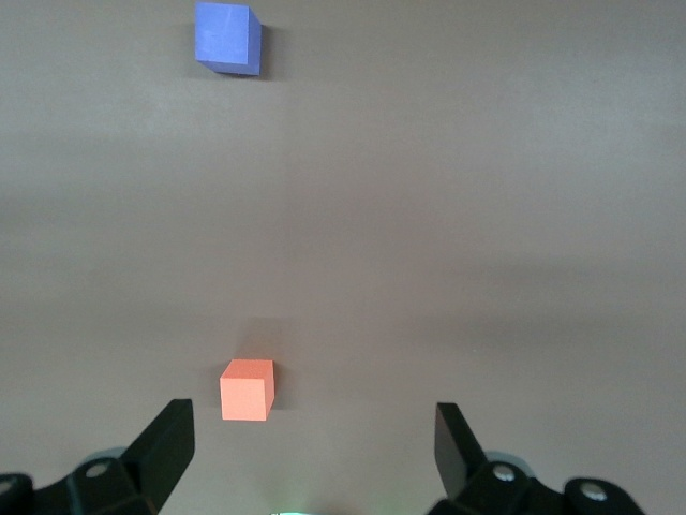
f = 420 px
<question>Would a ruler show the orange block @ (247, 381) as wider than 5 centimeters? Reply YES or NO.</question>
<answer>YES</answer>
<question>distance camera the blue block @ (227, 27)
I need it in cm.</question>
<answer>45.5 centimeters</answer>
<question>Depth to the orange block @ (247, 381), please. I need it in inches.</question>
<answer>21.9 inches</answer>
